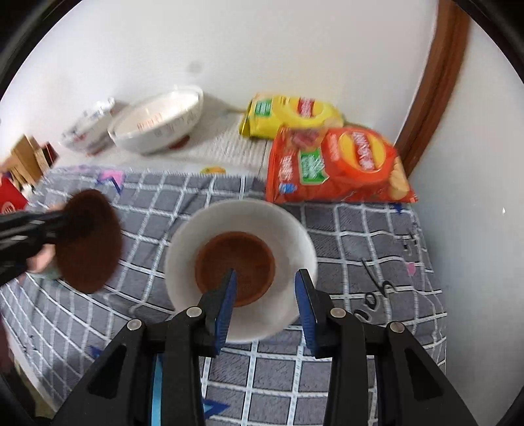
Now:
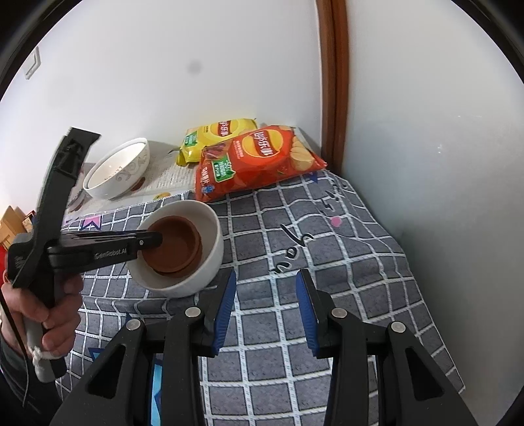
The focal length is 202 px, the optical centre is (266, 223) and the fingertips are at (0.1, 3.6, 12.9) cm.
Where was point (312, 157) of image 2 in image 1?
[408, 187]
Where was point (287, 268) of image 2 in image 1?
[366, 320]
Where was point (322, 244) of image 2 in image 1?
[402, 300]
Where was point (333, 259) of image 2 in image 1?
[406, 318]
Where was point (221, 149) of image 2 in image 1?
[313, 139]
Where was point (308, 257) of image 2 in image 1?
[389, 313]
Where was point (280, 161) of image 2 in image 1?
[379, 182]
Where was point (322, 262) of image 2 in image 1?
[397, 320]
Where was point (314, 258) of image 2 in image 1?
[393, 315]
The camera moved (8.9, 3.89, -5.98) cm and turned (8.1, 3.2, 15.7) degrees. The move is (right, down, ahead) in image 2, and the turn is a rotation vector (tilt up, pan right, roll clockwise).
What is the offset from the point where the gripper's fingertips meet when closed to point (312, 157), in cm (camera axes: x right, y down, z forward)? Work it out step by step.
Same point in image 1: (408, 187)
Lens distortion: too large to triangulate
Estimated depth ~ 29.7 cm
Right of the camera ~ 7.2 cm
Down from the camera ~ -10.3 cm
Offset = (right, down, depth) - fingertips = (7.2, -10.3, 29.7) - (0.1, 3.6, 12.9) = (7.1, -13.9, 16.8) cm
Would the fingertips close on that exact spot? no
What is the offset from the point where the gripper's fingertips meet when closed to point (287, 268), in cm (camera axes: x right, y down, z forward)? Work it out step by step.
Same point in image 1: (366, 320)
Lens distortion: too large to triangulate
Estimated depth ~ 21.2 cm
Right of the camera = (x - centre x) * depth / focal length = (287 - 266) * 21.2 / 202 = 2.2 cm
Down from the camera = (y - centre y) * depth / focal length = (268 - 223) * 21.2 / 202 = 4.7 cm
Offset = (right, down, depth) - fingertips = (2.2, 4.7, 21.2) - (0.1, 3.6, 12.9) = (2.1, 1.1, 8.3) cm
Would the fingertips close on that exact spot? no
